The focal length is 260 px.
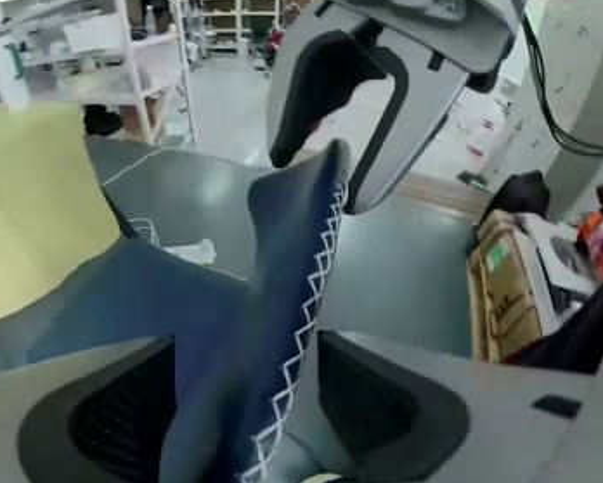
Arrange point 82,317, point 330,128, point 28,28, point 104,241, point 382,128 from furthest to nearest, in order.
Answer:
1. point 330,128
2. point 28,28
3. point 104,241
4. point 82,317
5. point 382,128

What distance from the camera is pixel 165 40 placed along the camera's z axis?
4.546 feet

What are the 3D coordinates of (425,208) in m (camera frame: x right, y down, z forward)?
(0.714, -0.175, 1.475)

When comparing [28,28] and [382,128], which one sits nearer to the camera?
[382,128]

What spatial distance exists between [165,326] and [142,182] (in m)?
1.246

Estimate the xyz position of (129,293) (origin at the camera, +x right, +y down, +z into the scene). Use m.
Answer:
(-0.362, 0.122, 0.484)

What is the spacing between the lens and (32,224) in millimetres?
434

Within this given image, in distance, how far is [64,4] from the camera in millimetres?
905

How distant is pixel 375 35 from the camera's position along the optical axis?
0.129 m

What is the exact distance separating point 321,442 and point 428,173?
2.125 m

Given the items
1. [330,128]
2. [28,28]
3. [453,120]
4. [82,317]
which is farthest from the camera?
[453,120]

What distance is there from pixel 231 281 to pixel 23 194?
0.541 metres

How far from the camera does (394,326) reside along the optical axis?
3.269 feet

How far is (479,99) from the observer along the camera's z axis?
2.854 metres

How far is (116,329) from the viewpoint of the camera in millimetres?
427

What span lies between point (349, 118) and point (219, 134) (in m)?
1.526

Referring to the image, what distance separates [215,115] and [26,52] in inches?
85.10

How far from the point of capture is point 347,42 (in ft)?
0.427

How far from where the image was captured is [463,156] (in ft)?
8.240

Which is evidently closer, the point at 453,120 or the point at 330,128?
the point at 330,128

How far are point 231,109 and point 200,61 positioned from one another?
3.179 metres

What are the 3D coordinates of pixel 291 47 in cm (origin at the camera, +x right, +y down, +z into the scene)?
(-0.2, -11.9, 13.7)

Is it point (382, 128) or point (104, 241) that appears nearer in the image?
point (382, 128)
